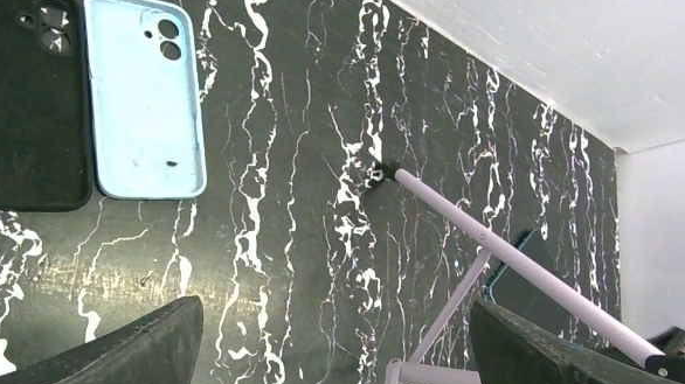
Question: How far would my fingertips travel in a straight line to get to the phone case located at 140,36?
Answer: 30 centimetres

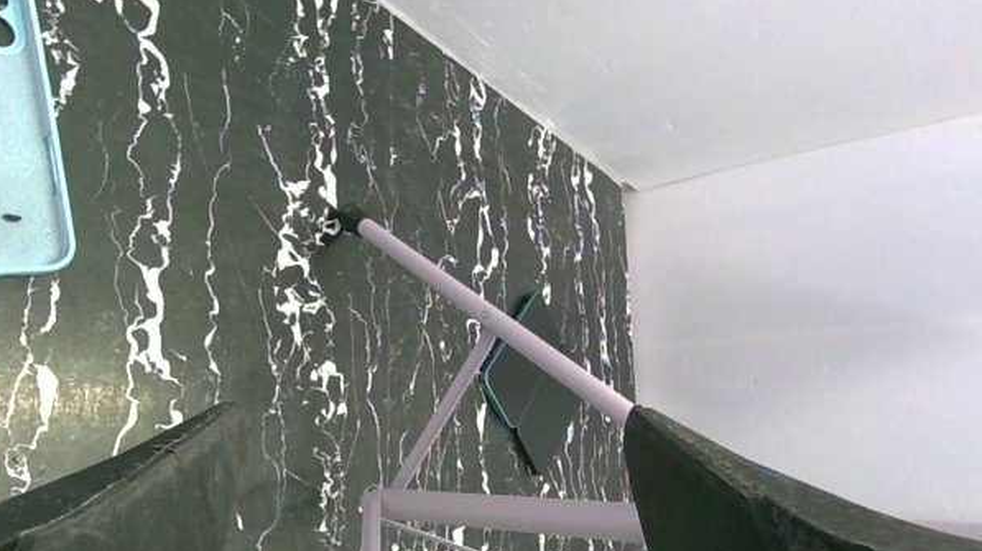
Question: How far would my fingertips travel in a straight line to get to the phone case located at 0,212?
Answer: 26 centimetres

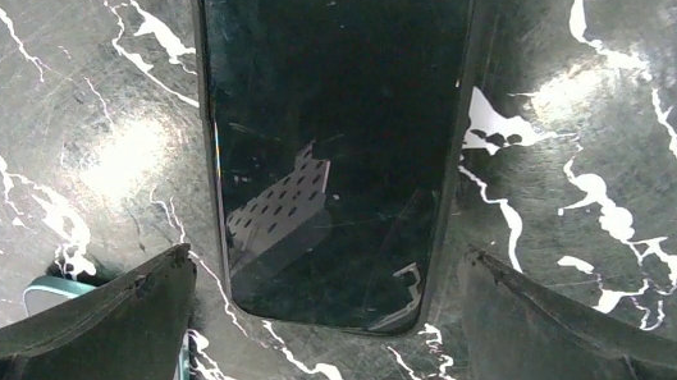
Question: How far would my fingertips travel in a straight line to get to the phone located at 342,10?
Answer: 7 centimetres

